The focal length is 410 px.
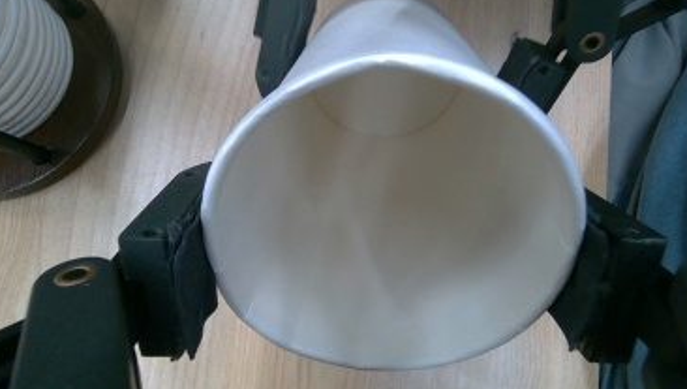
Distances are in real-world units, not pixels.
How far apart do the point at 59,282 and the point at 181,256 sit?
0.02m

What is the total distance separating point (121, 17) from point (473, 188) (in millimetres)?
177

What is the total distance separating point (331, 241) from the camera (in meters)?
0.10

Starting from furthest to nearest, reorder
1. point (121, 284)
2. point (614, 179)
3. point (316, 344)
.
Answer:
point (614, 179) → point (316, 344) → point (121, 284)

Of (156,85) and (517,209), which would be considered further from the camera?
(156,85)

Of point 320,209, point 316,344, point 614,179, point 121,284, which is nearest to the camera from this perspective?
point 121,284

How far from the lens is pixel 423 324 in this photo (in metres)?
0.09

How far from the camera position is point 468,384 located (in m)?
0.18

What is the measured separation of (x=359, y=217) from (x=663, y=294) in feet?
0.22

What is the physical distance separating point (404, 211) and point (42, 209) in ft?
0.51

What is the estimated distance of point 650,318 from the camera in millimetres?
69

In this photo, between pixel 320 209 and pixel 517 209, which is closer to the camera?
pixel 517 209

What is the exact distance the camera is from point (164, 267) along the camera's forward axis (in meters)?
0.07

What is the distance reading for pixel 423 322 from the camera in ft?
0.30

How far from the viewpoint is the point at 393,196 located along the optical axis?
122 millimetres

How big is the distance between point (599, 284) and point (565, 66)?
63mm

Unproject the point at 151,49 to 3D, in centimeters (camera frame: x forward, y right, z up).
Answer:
(18.2, -8.9, 6.7)

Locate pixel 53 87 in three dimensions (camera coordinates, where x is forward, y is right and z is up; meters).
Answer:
(0.154, -0.115, 0.042)

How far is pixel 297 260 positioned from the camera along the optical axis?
95 mm

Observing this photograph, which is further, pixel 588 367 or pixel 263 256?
pixel 588 367

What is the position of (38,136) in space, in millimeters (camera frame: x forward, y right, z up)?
(159, -125, 24)

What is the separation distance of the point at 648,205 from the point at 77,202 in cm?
24.6

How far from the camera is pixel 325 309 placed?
3.58 inches
